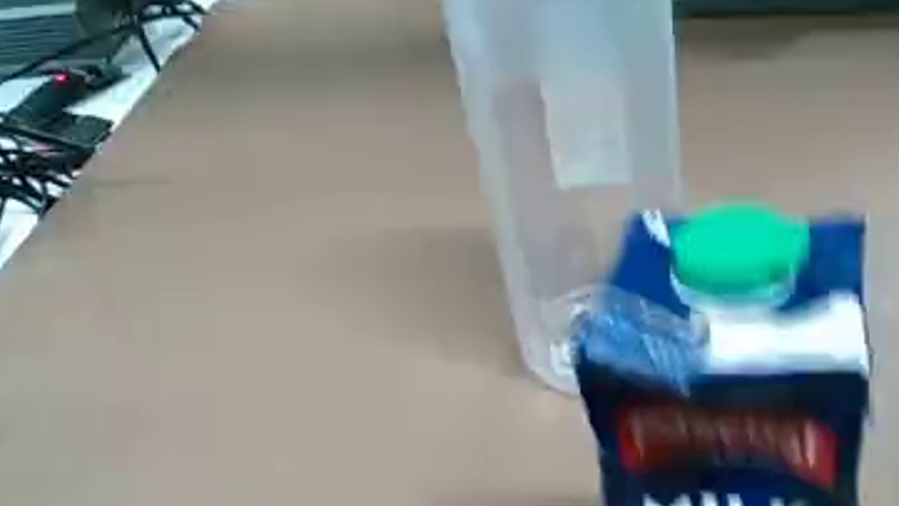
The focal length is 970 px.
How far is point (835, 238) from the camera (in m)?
0.261
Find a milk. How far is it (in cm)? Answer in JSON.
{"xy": [733, 487], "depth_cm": 26.2}
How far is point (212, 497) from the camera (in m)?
0.469
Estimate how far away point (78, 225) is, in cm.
65.5
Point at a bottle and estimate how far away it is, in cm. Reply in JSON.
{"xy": [564, 113], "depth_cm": 38.2}
